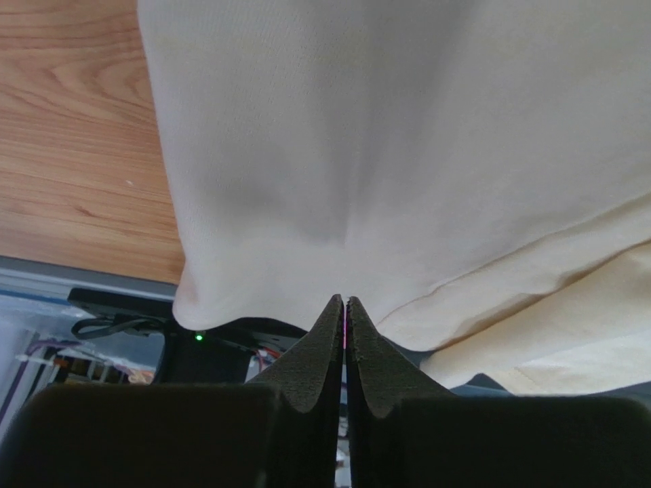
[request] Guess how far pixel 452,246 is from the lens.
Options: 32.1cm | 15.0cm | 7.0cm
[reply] 15.0cm
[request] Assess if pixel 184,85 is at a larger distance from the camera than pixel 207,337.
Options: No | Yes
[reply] No
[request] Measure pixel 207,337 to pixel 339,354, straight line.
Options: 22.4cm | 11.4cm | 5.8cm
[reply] 22.4cm
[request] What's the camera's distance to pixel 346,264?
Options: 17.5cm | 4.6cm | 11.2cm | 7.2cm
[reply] 17.5cm
